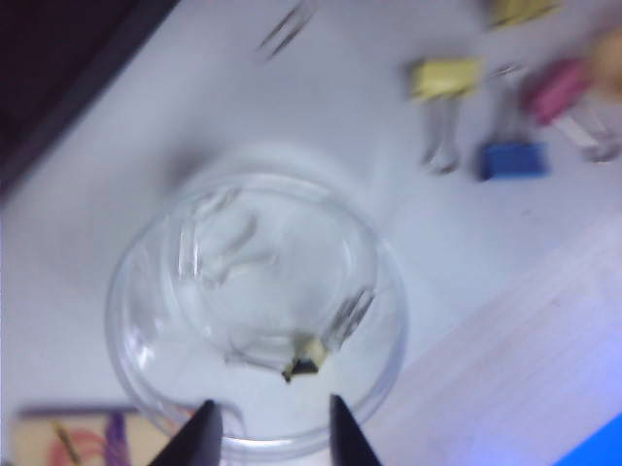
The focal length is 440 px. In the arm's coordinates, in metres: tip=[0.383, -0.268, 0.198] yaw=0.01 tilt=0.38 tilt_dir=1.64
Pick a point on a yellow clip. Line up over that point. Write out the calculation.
Yellow clip: pixel (439, 78)
Going straight down, the gripper lands at: (304, 283)
Offset right in the image ≈ 0.055 m
Offset up in the image ≈ 0.092 m
Image right, in the arm's axes = (cos(yaw), sin(yaw)) = (cos(0.01), sin(0.01)) = (1.000, 0.010)
Image up, in the arm's axes = (-sin(yaw), cos(yaw)) = (-0.010, 1.000)
Move = offset right × image right + offset up × image up = 0.055 × (1.000, 0.010) + 0.092 × (-0.010, 1.000) = (0.054, 0.093) m
New position = tip + move = (0.383, -0.268) + (0.054, 0.093) = (0.437, -0.175) m
Length of the move = √(0.054² + 0.093²) = 0.108 m
Lined up before moving (within 0.02 m)? 0.108 ≥ 0.02, so no
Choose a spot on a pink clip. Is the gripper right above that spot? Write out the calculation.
Pink clip: pixel (565, 86)
Going straight down, the gripper lands at: (304, 283)
Offset right in the image ≈ 0.108 m
Offset up in the image ≈ 0.091 m
Image right, in the arm's axes = (cos(yaw), sin(yaw)) = (cos(0.01), sin(0.01)) = (1.000, 0.010)
Image up, in the arm's axes = (-sin(yaw), cos(yaw)) = (-0.010, 1.000)
Move = offset right × image right + offset up × image up = 0.108 × (1.000, 0.010) + 0.091 × (-0.010, 1.000) = (0.107, 0.092) m
New position = tip + move = (0.383, -0.268) + (0.107, 0.092) = (0.490, -0.176) m
Length of the move = √(0.107² + 0.092²) = 0.141 m
Lined up (within 0.02 m)? 0.141 ≥ 0.02, so no
